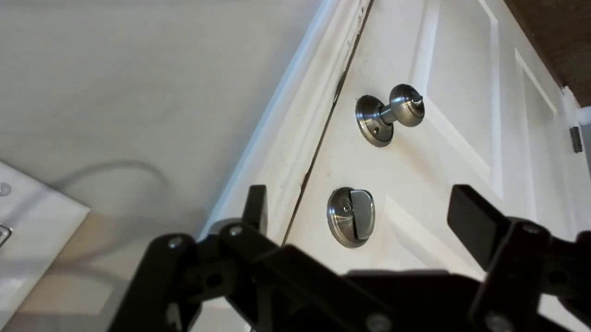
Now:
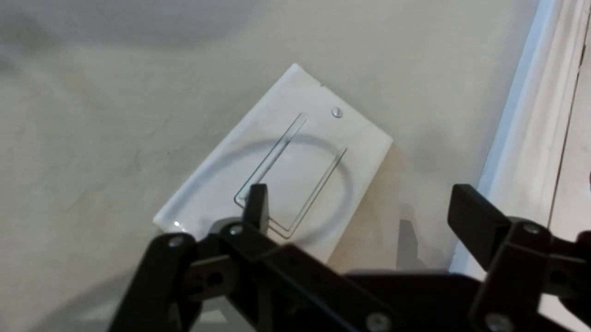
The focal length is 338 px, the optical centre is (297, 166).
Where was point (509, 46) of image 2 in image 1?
[263, 80]
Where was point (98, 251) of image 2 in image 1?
out of view
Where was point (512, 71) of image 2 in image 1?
[262, 107]
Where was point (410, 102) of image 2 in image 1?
[125, 157]
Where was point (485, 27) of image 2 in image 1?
[238, 62]
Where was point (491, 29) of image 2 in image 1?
[246, 63]
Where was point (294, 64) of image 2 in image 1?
out of view
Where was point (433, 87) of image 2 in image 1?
[160, 136]
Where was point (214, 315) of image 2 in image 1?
out of view
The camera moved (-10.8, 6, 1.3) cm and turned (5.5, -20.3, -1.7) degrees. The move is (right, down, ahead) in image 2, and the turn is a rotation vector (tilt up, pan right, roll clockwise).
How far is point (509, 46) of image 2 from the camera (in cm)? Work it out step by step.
In image 1: (263, 80)
Lens distortion: small
Corrected for the turn = (263, 80) rotated by (-5.5, 20.3, 1.7) degrees = (386, 113)
Shift in x = 386 - 509 = -123 px
Pixels from centre = 386 - 297 = 89 px
Depth = (focal length · move right - pixels from centre · move ahead) / shift = (338 · (-10.8) - 89 · 1.3) / (-123) = (-3650.4 - 115.7) / (-123) = -3766.1 / (-123) = 30.6 cm
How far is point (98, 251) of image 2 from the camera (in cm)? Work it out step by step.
In image 1: out of view, so can't triangulate
Depth ≈ 14.4 cm
